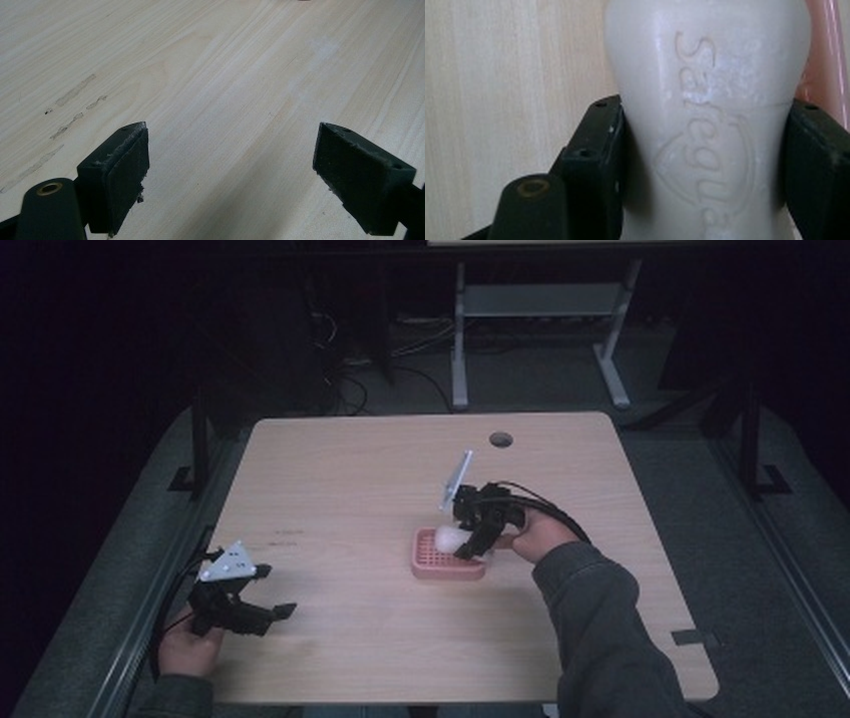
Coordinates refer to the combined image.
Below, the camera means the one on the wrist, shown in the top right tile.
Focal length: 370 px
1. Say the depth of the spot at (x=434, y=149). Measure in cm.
Looks like 18.5 cm.
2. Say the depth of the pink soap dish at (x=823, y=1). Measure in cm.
Looks like 13.9 cm.
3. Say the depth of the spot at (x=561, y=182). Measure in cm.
Looks like 6.9 cm.
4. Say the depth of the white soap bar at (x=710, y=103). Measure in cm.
Looks like 6.9 cm.
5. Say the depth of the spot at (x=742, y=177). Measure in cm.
Looks like 7.0 cm.
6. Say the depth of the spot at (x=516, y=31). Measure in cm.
Looks like 18.1 cm.
